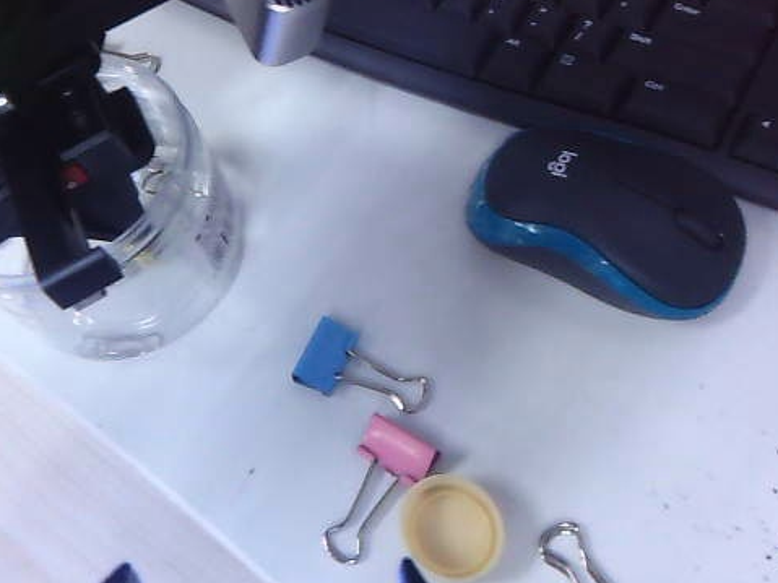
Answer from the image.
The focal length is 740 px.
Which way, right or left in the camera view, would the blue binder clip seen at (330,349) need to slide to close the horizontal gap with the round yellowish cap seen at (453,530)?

Right.

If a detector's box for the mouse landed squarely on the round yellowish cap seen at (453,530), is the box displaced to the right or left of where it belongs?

Left.

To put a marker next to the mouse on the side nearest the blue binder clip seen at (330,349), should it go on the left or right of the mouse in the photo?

Left.

